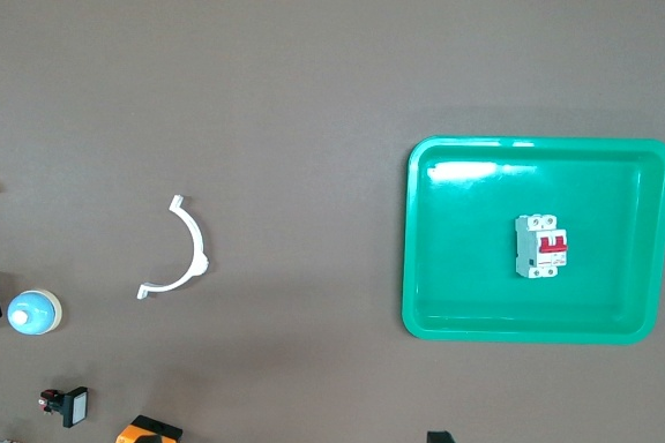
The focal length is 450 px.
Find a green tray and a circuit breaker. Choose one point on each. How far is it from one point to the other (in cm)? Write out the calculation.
Green tray: at (607, 187), depth ≈ 58.2 cm
Circuit breaker: at (542, 241), depth ≈ 53.2 cm
Difference in the image plane ≈ 13.5 cm
Depth difference = 58.2 - 53.2 = 5.0 cm
Straight-line distance = √(difference in the image plane² + depth difference²) = √(13.5² + 5.0²) = 14.4 cm
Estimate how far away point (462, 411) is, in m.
0.637
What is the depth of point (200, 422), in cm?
65.6
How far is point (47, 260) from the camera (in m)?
0.625
